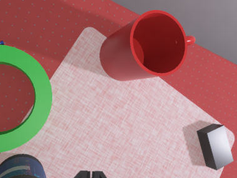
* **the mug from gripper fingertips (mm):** 219
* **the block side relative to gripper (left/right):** right
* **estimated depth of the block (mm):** 342
